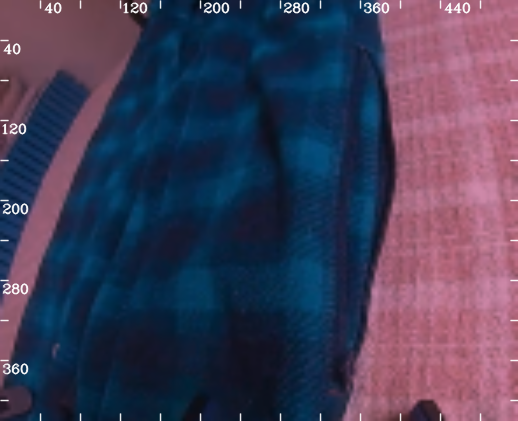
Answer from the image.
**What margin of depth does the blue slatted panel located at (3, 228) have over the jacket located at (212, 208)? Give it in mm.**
Approximately 1460 mm.

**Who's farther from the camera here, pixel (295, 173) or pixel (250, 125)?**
Pixel (250, 125) sits farther back.

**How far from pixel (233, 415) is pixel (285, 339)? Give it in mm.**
30 mm

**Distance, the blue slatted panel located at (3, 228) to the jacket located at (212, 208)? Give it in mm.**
They're about 1883 mm apart.

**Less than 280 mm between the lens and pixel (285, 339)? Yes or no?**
Yes

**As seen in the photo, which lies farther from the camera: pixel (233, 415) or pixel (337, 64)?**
My answer is pixel (337, 64).

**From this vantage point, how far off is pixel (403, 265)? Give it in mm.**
Looks like 133 mm.

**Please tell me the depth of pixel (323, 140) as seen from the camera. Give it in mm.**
Around 152 mm.

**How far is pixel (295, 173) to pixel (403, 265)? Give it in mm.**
Close to 51 mm.

